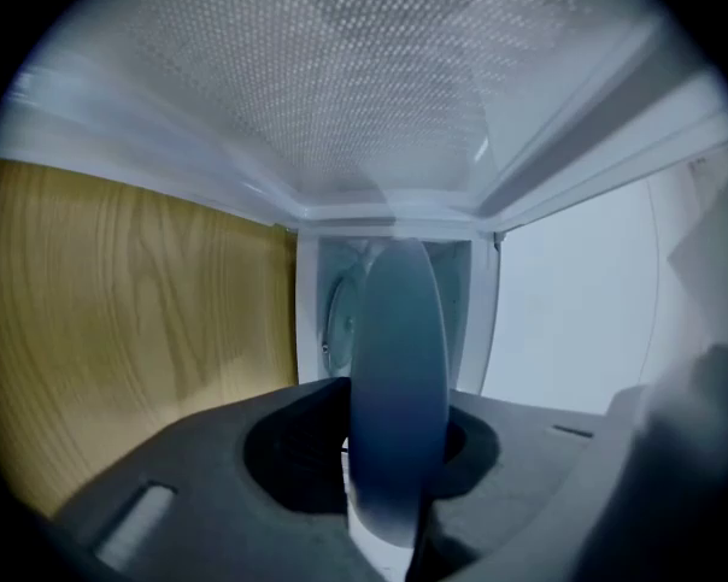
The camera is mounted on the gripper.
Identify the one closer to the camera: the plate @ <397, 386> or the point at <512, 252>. The plate @ <397, 386>
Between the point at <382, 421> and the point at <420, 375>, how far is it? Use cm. 3cm
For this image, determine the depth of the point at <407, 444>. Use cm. 7cm
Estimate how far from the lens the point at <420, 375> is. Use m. 0.08m
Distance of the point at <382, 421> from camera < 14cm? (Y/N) Y
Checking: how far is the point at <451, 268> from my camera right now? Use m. 0.20m
